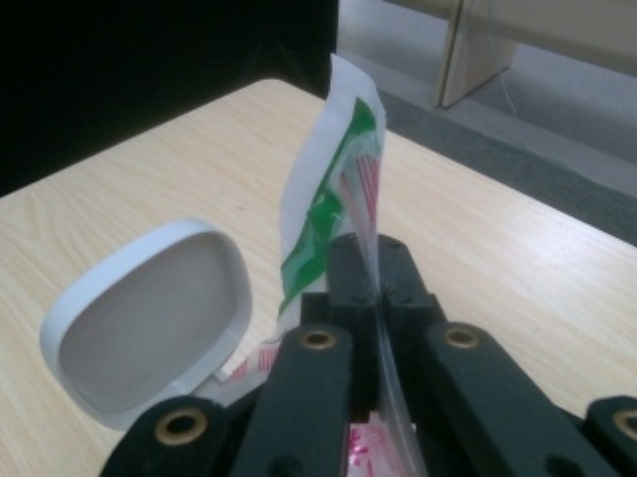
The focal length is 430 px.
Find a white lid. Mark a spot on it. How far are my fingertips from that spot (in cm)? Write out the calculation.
Where the fingertips would meet: at (355, 263), depth ≈ 11.2 cm
White lid: at (144, 324), depth ≈ 15.3 cm
Forward = object depth - fingertip depth = 15.3 - 11.2 = 4.1 cm
Right of the fingertips ≈ -7.2 cm
Down from the fingertips ≈ 2.4 cm
Distance = √(forward² + right² + down²) = √(4.1² + (-7.2)² + 2.4²) = 8.6 cm
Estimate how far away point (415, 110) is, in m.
1.737
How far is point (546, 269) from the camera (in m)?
0.362
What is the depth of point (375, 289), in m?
0.088
